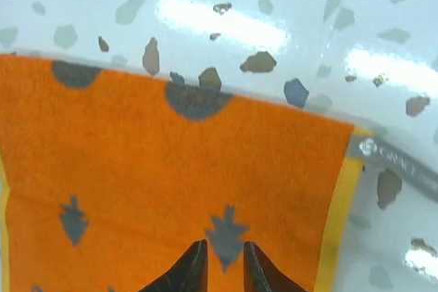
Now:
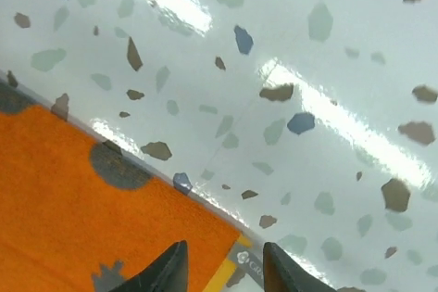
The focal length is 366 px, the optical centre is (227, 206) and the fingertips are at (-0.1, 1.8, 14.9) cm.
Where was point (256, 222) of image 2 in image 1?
[402, 111]
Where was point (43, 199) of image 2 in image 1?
[138, 165]
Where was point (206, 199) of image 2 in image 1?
[330, 102]
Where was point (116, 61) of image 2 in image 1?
out of view
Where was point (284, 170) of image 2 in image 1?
[426, 27]
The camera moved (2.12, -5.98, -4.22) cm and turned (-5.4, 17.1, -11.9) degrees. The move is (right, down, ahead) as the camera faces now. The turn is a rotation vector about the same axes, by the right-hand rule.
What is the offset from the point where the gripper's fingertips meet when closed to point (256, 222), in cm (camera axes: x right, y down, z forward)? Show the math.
In image 1: (402, 111)
Lens distortion: small
Without the rotation = (402, 111) rotated by (5.4, -17.1, 11.9) degrees = (302, 109)
Parallax in y = 109 − 222 = -113 px
Pixels from centre = 109 − 206 = -97 px
Depth = (focal length × move down − pixels from centre × move ahead) ÷ parallax = (366 × (-5.98) − (-97) × (-4.22)) ÷ (-113) = (-2188.68 − 409.34) ÷ (-113) = -2598.02 ÷ (-113) = 23.0 cm
Right of the camera = (x − centre x) × depth ÷ focal length = (256 − 227) × 23.0 ÷ 366 = 1.8 cm
Down from the camera = (y − centre y) × depth ÷ focal length = (222 − 206) × 23.0 ÷ 366 = 1.0 cm
From the fingertips = (right, down, depth) − fingertips = (1.8, 1.0, 23.0) − (-0.1, 1.8, 14.9) = (1.9, -0.8, 8.1) cm
Would closing now pinch that exact spot? no
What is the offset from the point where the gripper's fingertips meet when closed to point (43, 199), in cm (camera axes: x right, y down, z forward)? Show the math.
In image 1: (138, 165)
Lens distortion: small
Without the rotation = (138, 165) rotated by (5.4, -17.1, 11.9) degrees = (23, 89)
Parallax in y = 89 − 199 = -110 px
Pixels from centre = 89 − 206 = -117 px
Depth = (focal length × move down − pixels from centre × move ahead) ÷ parallax = (366 × (-5.98) − (-117) × (-4.22)) ÷ (-110) = (-2188.68 − 493.74) ÷ (-110) = -2682.42 ÷ (-110) = 24.4 cm
Right of the camera = (x − centre x) × depth ÷ focal length = (43 − 227) × 24.4 ÷ 366 = -12.3 cm
Down from the camera = (y − centre y) × depth ÷ focal length = (199 − 206) × 24.4 ÷ 366 = -0.5 cm
From the fingertips = (right, down, depth) − fingertips = (-12.3, -0.5, 24.4) − (-0.1, 1.8, 14.9) = (-12.2, -2.3, 9.5) cm
Would closing now pinch that exact spot? no
